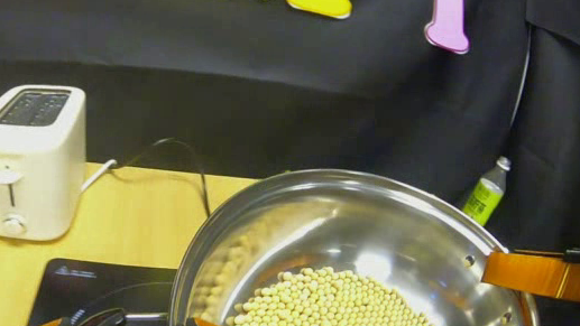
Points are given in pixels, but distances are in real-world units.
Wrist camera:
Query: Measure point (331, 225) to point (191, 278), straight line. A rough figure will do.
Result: 6 inches
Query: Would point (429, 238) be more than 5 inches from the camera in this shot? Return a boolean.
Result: True
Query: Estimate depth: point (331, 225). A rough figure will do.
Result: 11 inches
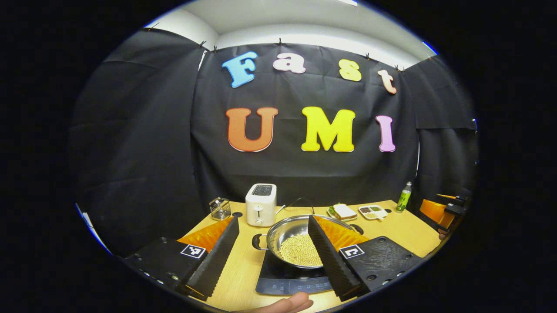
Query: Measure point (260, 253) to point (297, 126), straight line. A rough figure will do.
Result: 29 inches
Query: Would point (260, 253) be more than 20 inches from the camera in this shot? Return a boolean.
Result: False
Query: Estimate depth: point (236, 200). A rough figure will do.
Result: 33 inches
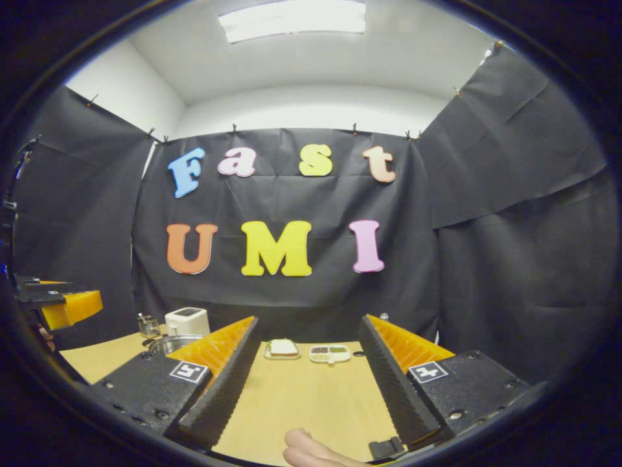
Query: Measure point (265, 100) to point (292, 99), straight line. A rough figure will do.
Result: 12 inches
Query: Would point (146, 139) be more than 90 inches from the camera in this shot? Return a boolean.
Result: False
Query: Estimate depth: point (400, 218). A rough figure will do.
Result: 44 inches
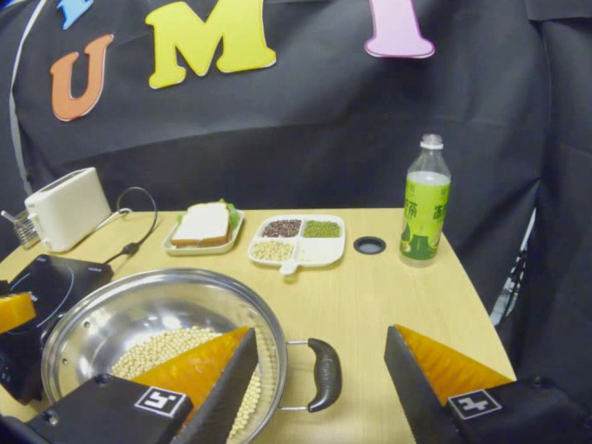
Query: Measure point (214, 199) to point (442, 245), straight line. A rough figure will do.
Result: 23 inches
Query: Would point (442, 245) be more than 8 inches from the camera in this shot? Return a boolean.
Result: True
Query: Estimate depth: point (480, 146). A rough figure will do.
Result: 23 inches
